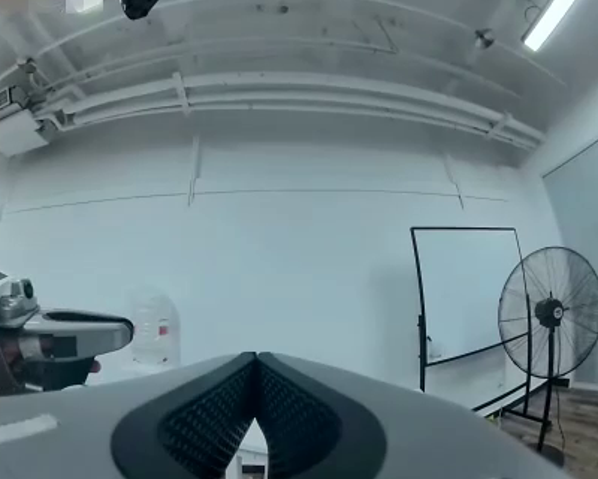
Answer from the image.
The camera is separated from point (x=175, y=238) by 1566 millimeters.
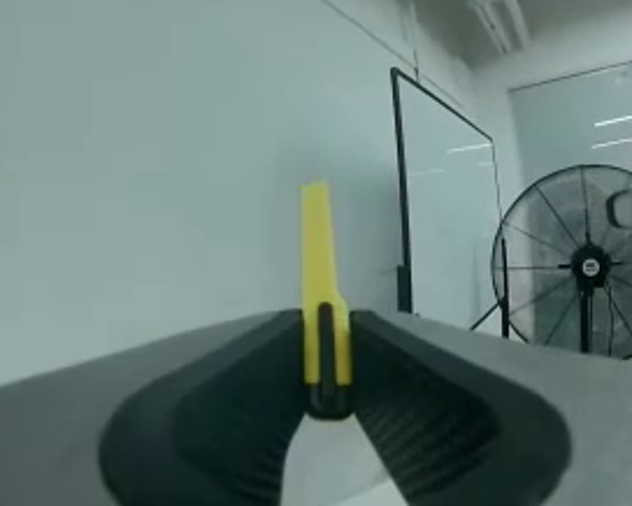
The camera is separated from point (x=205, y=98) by 774 millimeters.
